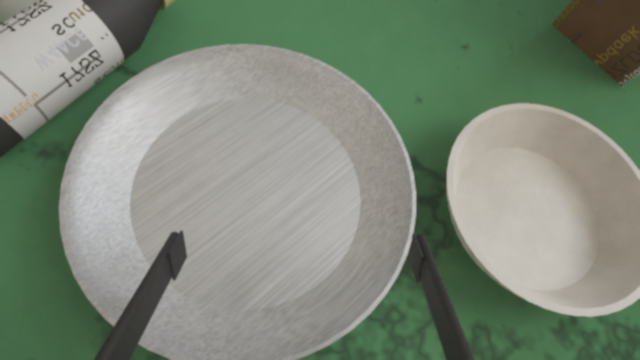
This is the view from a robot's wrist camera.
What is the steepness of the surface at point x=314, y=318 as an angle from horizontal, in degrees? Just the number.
33

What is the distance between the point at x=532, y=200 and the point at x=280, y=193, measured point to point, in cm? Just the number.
15.7

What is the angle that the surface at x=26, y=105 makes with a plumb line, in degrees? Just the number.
18

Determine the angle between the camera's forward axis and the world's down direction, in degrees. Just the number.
25

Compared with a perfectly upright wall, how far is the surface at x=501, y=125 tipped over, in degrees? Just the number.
26

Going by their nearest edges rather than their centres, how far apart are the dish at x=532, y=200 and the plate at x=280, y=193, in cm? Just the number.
1.7

